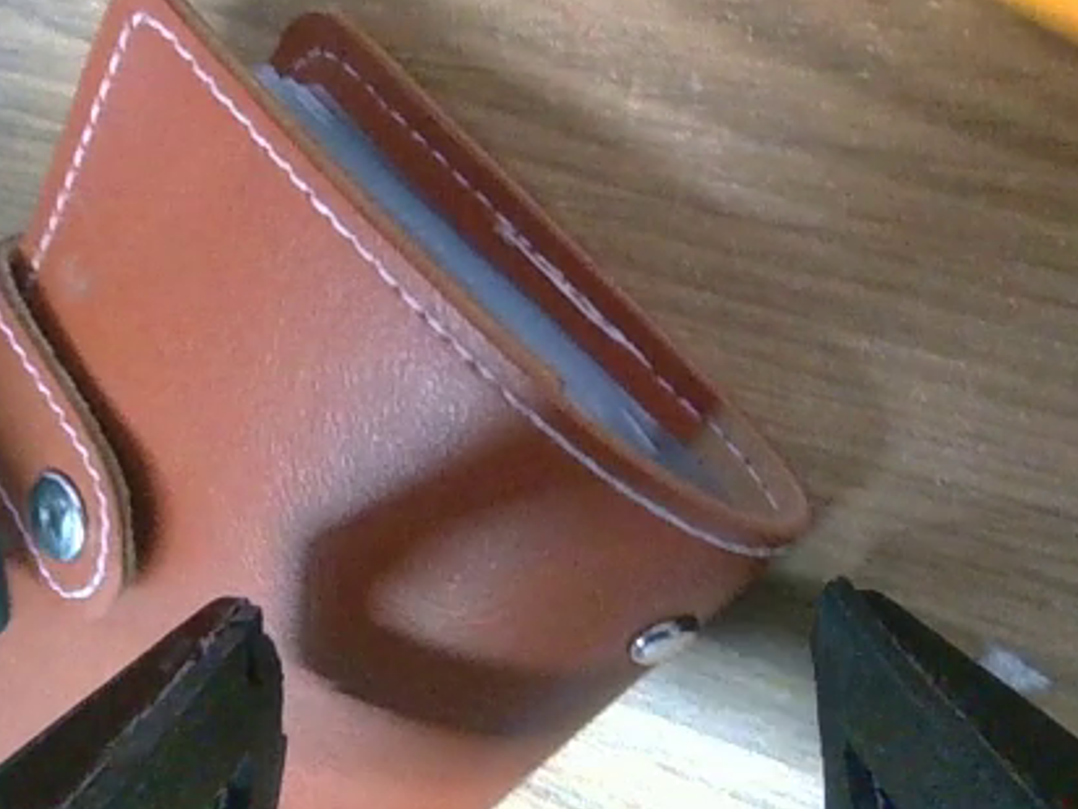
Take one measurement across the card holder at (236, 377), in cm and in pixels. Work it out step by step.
True size ~ 7.7 cm
Opposite edges: (17, 241), (531, 769)
Size in pixels = sqrt((531 - 17)**2 + (769 - 241)**2) = 737 px
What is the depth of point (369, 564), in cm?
9.4
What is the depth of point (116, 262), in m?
0.103
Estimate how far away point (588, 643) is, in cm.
9.0
